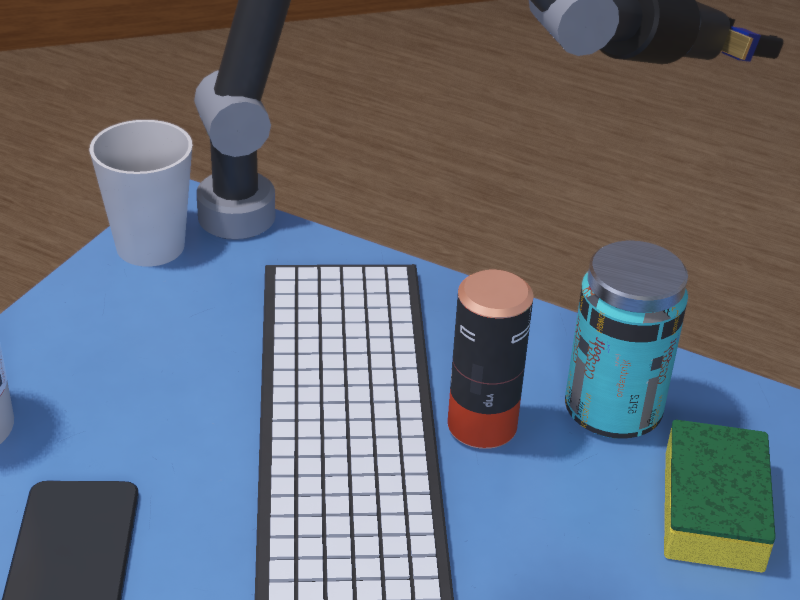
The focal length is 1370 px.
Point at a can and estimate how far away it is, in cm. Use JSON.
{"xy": [489, 358], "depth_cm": 96.4}
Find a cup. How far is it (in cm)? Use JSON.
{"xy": [147, 195], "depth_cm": 112.9}
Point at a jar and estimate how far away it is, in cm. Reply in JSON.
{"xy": [626, 338], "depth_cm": 97.1}
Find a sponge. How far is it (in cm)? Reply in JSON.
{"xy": [718, 496], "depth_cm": 94.6}
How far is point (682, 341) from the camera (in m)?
2.414
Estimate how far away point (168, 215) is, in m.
1.154
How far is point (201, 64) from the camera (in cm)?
312.9
